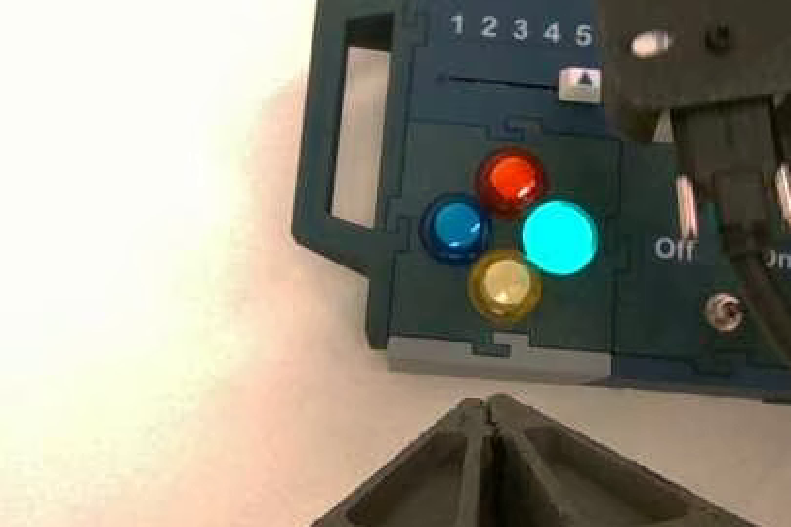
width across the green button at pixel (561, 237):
35 millimeters
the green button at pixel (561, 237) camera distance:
379 millimeters
